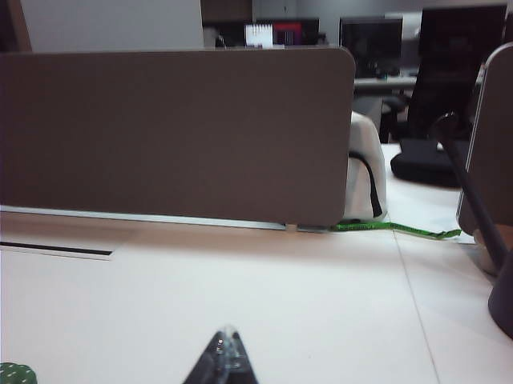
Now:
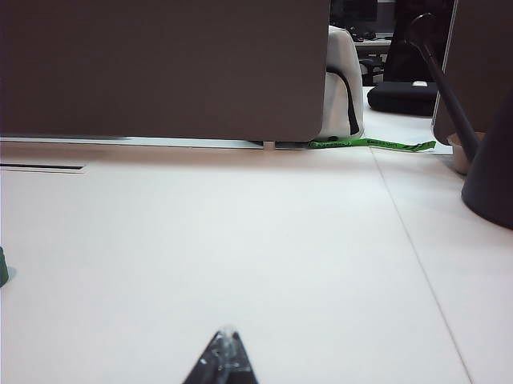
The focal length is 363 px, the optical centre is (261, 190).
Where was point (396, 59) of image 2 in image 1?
[421, 97]
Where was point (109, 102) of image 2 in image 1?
[139, 185]
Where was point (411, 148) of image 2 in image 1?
[436, 235]
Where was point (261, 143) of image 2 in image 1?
[284, 225]
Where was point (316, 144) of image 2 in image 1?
[338, 227]
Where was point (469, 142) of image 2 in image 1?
[495, 248]
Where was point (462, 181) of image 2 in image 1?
[489, 284]
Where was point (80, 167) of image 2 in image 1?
[109, 252]
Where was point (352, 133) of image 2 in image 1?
[375, 215]
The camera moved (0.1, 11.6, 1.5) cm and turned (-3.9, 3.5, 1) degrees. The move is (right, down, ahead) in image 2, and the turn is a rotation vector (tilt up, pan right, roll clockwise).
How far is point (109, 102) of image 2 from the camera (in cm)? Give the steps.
Match in image 1: (139, 185)
Lens distortion: small
With the camera's turn undone = (139, 185) rotated by (3.9, -3.5, -1) degrees = (113, 162)
Disparity in y = 162 - 102 = 60 px
Pixels from centre = 162 - 190 = -28 px
Depth = (focal length × move down - pixels from centre × move ahead) / disparity = (363 × 11.6 - (-28) × 1.5) / 60 = (4210.8 - (-42)) / 60 = 4252.8 / 60 = 70.9 cm
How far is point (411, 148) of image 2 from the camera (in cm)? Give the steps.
Match in image 1: (436, 235)
Lens distortion: small
With the camera's turn undone = (436, 235) rotated by (3.9, -3.5, -1) degrees = (409, 206)
Disparity in y = 206 - 148 = 58 px
Pixels from centre = 206 - 190 = 16 px
Depth = (focal length × move down - pixels from centre × move ahead) / disparity = (363 × 11.6 - 16 × 1.5) / 58 = (4210.8 - 24) / 58 = 4186.8 / 58 = 72.2 cm
